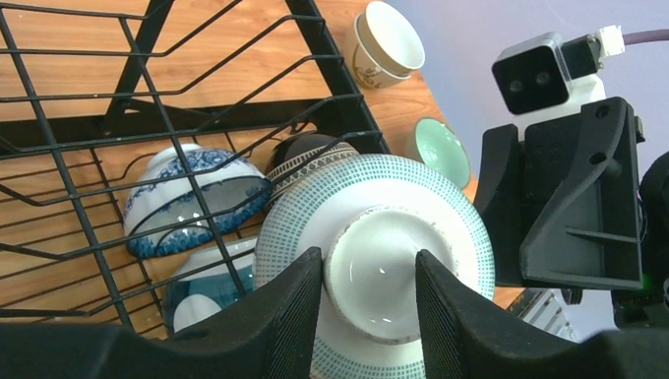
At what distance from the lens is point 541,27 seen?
2.257 feet

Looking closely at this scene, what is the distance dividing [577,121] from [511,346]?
0.21m

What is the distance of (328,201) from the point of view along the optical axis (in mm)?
165

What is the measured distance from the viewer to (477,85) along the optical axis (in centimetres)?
78.3

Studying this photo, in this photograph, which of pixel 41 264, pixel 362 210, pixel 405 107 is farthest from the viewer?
pixel 405 107

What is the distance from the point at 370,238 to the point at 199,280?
0.597 feet

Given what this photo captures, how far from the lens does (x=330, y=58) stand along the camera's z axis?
8.35 inches

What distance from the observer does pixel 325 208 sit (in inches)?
6.44

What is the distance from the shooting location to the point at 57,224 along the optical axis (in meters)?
0.34

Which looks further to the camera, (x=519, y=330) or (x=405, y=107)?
(x=405, y=107)

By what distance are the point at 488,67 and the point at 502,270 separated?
635 millimetres

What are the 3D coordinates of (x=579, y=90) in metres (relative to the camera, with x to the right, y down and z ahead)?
(0.151, -0.061, 0.251)

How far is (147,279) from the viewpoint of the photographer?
0.35 meters

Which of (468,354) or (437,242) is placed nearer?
(468,354)

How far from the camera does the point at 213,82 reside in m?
0.50

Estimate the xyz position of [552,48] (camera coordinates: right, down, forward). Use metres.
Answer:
(0.130, -0.084, 0.244)

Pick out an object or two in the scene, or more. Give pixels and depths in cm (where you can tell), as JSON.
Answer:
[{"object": "blue-and-white patterned bowl", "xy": [194, 201]}, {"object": "dark striped bowl", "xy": [300, 147], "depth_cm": 40.2}]

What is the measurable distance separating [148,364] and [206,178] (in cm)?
27.1
